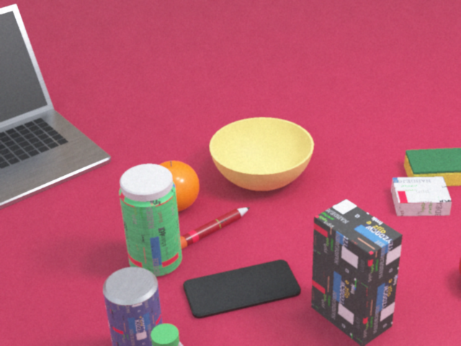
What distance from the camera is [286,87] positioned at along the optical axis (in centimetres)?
157.9

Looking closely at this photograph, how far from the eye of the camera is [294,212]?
1.247m

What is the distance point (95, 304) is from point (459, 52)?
0.992 meters

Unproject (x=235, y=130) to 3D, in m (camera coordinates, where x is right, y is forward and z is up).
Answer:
(0.009, 1.356, 0.073)

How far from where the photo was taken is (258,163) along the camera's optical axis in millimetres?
1354

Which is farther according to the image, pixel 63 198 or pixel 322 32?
pixel 322 32

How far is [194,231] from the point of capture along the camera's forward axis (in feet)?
3.903

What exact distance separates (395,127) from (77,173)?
576 millimetres

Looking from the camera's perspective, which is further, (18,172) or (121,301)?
(18,172)

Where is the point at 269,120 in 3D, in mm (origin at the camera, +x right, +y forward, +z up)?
(68, 1359, 90)

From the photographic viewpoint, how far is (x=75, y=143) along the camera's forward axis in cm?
141.3

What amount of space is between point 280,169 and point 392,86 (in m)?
0.371

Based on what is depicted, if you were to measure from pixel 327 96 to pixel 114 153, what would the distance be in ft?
1.426

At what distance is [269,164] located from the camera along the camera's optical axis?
4.433 feet

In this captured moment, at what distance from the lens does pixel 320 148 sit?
139.5cm

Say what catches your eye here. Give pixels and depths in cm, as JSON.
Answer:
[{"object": "box", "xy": [421, 196], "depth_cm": 122.3}, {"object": "bowl", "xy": [261, 152], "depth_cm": 136.7}]

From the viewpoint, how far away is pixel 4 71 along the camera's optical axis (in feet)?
4.812

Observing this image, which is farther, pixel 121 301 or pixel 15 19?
pixel 15 19
